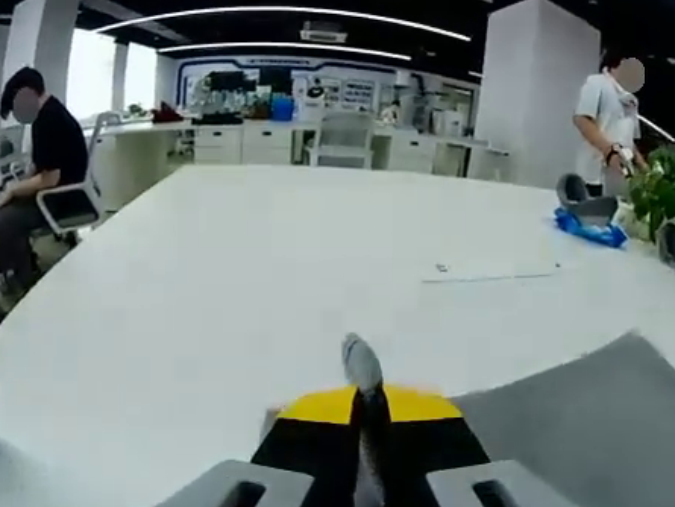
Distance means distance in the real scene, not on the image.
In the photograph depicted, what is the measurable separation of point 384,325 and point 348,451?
20.6 centimetres

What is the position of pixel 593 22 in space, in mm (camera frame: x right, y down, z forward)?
(2911, -2762, 2103)

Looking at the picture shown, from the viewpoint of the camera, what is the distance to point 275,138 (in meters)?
2.348

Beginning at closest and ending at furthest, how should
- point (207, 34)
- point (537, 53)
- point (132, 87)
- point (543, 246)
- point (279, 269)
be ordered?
point (279, 269)
point (543, 246)
point (537, 53)
point (132, 87)
point (207, 34)

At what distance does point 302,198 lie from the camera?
59.5 centimetres

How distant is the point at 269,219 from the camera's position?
485 millimetres

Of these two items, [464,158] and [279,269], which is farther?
[464,158]

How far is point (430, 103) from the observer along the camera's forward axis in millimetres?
3148

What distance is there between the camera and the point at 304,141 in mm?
2518

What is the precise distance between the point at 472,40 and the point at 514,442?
588.6 cm

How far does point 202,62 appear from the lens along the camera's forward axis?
5600mm

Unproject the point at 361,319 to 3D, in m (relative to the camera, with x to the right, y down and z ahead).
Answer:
(0.020, 0.057, 0.277)

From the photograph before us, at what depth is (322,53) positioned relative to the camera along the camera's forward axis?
18.183ft

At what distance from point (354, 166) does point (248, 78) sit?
12.763 ft

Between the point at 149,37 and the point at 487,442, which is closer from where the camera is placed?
the point at 487,442

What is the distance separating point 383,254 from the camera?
1.319 feet

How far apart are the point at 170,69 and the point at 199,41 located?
3.042ft
